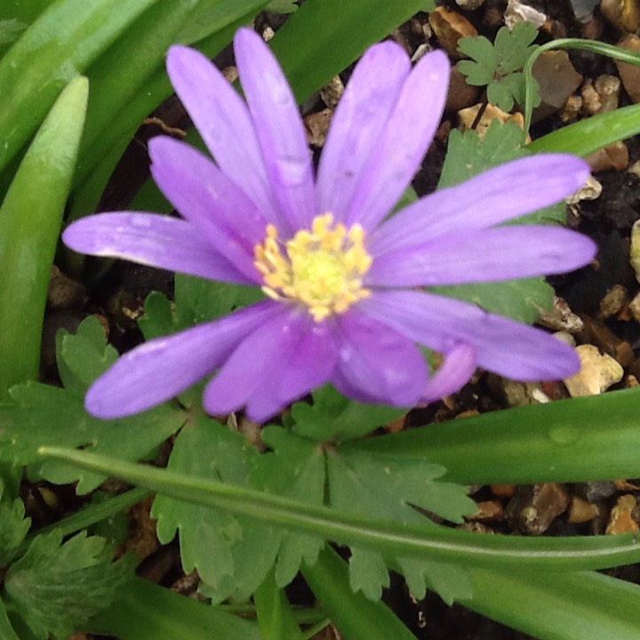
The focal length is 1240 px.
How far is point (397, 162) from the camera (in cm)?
10.4
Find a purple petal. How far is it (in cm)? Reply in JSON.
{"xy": [484, 257], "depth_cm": 9.8}
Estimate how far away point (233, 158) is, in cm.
10.1
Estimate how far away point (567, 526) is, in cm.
15.0
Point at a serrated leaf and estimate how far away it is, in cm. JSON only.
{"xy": [204, 522], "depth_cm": 11.2}
